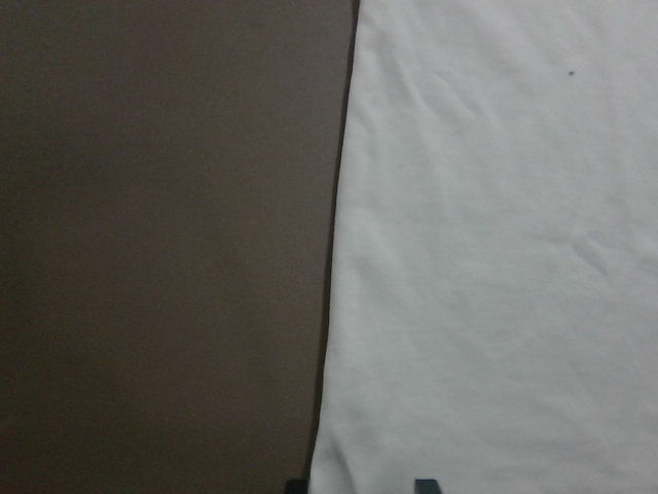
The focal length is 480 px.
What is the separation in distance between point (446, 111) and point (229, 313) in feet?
0.386

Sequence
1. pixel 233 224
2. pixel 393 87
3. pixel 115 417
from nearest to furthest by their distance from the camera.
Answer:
pixel 115 417
pixel 233 224
pixel 393 87

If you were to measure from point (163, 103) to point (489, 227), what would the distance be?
132 millimetres

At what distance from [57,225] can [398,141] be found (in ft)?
0.415

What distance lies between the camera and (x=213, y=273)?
0.543 feet

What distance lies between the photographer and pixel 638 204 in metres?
0.203

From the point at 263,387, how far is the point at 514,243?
11.0 centimetres

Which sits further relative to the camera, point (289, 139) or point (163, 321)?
point (289, 139)

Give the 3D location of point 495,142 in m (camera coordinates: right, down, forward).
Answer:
(0.068, -0.044, 0.196)

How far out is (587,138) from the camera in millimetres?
206

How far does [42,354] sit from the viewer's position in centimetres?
15.0

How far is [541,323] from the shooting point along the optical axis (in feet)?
0.598

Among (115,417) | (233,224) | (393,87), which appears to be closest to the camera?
(115,417)

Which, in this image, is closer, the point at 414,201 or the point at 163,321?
the point at 163,321

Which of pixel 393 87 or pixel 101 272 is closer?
pixel 101 272

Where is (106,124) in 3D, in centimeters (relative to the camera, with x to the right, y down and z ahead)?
(-7.9, -4.5, 17.0)

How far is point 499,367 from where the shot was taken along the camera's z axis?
175 millimetres

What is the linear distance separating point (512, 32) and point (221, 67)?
0.419 ft

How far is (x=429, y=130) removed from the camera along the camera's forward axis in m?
0.192

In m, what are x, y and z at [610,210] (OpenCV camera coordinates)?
(0.117, -0.016, 0.200)

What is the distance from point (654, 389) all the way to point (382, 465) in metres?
0.113

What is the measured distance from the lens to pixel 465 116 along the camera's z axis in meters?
0.196

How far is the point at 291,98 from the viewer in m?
0.186
